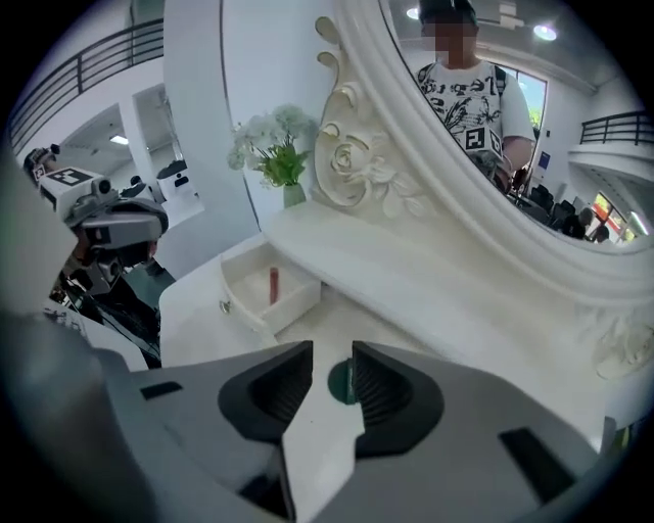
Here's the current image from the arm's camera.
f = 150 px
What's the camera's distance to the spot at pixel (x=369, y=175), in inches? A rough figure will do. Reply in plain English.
Along the camera's viewing axis, the spot at pixel (x=369, y=175) is 8 in out.

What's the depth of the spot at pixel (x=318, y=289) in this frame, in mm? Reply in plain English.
The z-distance from the camera to the spot at pixel (x=318, y=289) is 226 mm.

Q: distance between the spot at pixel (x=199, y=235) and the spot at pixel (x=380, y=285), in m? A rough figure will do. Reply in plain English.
Measured in 3D, the distance from the spot at pixel (x=199, y=235) to the spot at pixel (x=380, y=285) is 0.91 m.

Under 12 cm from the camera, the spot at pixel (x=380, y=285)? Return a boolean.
False

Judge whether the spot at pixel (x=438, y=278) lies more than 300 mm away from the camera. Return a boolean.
False

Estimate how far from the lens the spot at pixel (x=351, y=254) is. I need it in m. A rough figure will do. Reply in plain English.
The z-distance from the camera to the spot at pixel (x=351, y=254) is 0.20 m.

